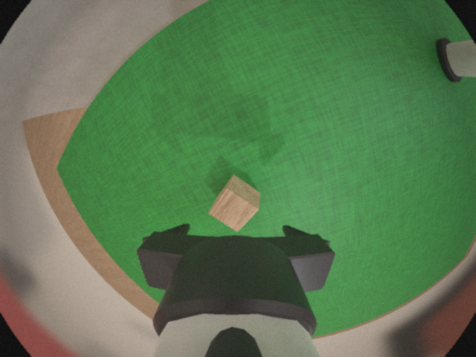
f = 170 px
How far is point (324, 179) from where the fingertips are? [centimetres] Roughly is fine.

14 cm

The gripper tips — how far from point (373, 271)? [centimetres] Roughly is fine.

40 cm

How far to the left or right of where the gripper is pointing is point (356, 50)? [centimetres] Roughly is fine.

right: 16 cm

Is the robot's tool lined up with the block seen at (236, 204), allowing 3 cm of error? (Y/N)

Y

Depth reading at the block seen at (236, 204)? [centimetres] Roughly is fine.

20 cm

